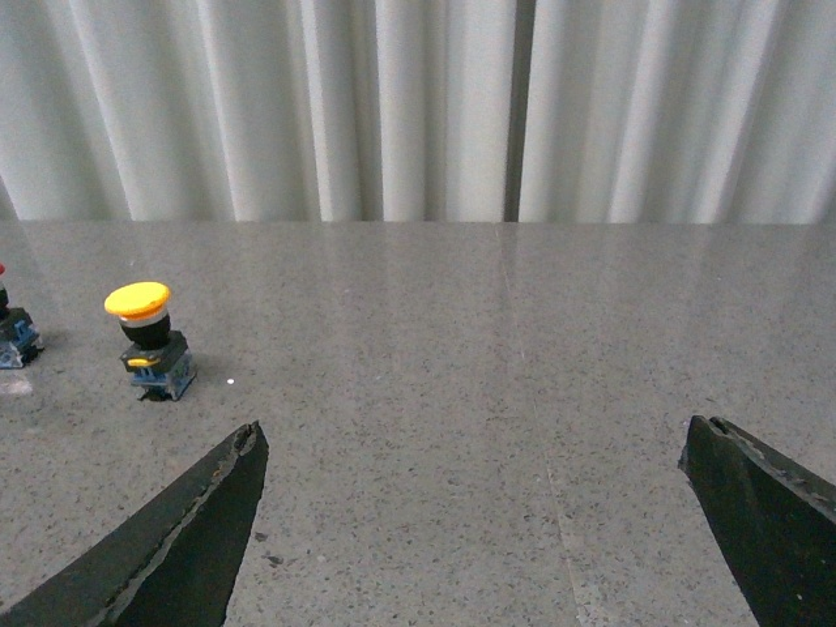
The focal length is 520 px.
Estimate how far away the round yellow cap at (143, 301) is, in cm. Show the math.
True span: about 4.0 cm
Endpoints: (105, 301), (166, 301)
Span in pixels = 166 - 105 = 61 px
Distance = focal length * true span / span in pixels = 520 * 4.0 / 61 = 34.1 cm
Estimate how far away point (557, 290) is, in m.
0.506
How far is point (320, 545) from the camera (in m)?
0.264
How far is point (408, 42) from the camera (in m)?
0.589
